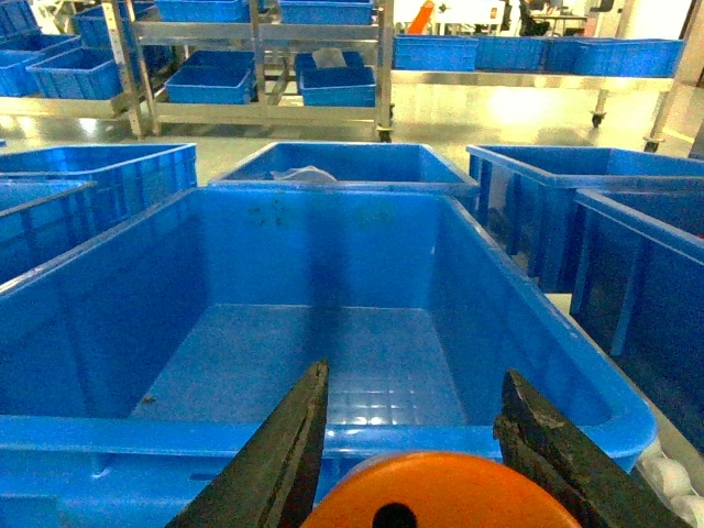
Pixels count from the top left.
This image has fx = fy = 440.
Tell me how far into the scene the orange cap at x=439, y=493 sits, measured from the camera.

about 61 mm

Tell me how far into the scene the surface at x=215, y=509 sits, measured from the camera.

about 62 mm

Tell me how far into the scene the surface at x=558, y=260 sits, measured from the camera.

about 605 mm

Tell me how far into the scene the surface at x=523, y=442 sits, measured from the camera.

about 84 mm

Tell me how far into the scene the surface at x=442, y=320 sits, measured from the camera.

about 506 mm

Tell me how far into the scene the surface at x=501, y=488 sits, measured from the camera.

about 67 mm

